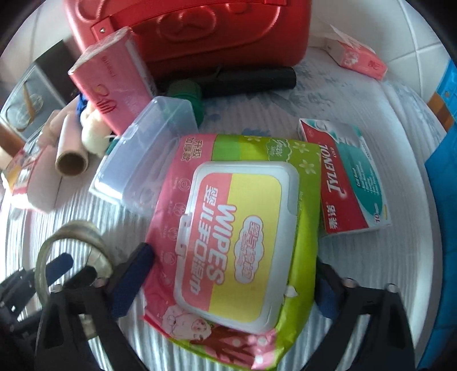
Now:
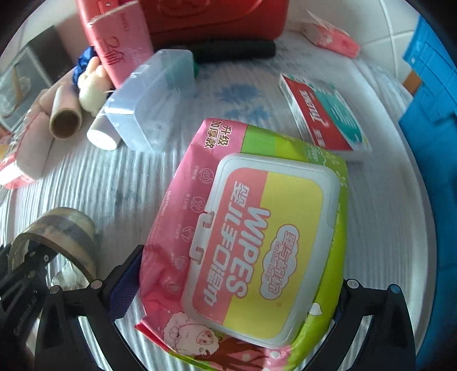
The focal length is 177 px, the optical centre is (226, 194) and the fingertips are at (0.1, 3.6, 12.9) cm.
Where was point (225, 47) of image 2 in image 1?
[236, 79]
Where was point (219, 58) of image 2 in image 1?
[231, 91]
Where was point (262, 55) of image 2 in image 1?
[280, 85]
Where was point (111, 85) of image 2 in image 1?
[111, 130]
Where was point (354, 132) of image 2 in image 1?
[374, 201]
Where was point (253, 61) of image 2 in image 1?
[270, 93]
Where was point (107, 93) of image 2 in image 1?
[108, 138]
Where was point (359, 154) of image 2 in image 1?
[375, 228]
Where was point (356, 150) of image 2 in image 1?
[372, 226]
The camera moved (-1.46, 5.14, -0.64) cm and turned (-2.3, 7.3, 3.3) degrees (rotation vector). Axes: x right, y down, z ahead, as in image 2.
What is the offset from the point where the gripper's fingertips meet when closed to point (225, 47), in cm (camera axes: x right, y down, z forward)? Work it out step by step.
In image 1: (236, 79)
Lens distortion: too large to triangulate
Estimated depth ≈ 16.1 cm
Right of the camera ≈ -0.1 cm
Down from the camera ≈ -18.0 cm
Offset = (right, down, depth) − fingertips = (-0.1, -18.0, 16.1) − (0.1, 3.6, 12.9) = (-0.2, -21.6, 3.2) cm
Would closing now pinch that exact spot? no
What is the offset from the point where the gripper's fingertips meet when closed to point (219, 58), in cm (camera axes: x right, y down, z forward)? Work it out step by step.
In image 1: (231, 91)
Lens distortion: too large to triangulate
Estimated depth ≈ 17.4 cm
Right of the camera ≈ -0.8 cm
Down from the camera ≈ -17.1 cm
Offset = (right, down, depth) − fingertips = (-0.8, -17.1, 17.4) − (0.1, 3.6, 12.9) = (-0.9, -20.7, 4.5) cm
Would closing now pinch that exact spot? no
